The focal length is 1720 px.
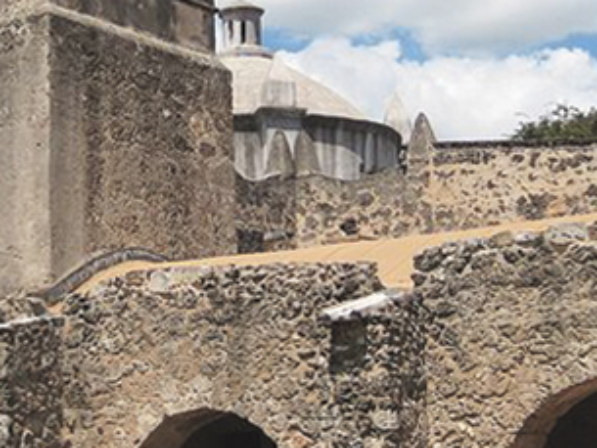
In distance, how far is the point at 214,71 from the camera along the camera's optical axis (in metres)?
23.1

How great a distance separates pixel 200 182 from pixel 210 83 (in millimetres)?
1448

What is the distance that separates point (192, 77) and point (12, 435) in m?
7.31

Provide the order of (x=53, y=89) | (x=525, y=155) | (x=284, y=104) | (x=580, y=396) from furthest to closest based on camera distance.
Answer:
(x=284, y=104) > (x=525, y=155) > (x=53, y=89) > (x=580, y=396)

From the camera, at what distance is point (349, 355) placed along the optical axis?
14.9 m

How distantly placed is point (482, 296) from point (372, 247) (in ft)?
12.1

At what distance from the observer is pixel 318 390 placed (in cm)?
1571

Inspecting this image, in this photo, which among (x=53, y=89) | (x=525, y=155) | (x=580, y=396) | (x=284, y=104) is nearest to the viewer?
(x=580, y=396)

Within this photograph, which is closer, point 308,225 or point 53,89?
point 53,89

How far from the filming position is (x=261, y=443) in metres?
19.9

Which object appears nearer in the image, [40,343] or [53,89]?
[40,343]

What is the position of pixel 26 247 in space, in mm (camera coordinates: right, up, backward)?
(-3185, -280, -20047)

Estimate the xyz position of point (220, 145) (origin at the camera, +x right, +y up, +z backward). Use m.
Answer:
(-1.04, 1.04, -22.96)

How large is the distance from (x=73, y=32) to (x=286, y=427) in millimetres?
6945

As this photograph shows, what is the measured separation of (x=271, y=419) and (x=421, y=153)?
941cm

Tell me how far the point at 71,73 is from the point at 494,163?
6.59 meters

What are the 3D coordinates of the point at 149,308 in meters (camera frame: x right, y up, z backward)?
(-1.46, -0.82, -16.86)

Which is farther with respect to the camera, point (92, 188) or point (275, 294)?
point (92, 188)

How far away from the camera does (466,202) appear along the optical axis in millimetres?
24295

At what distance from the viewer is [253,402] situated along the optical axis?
16084 mm

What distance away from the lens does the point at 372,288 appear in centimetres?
1565

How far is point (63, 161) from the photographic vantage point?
801 inches

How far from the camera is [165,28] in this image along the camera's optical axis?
74.3 feet
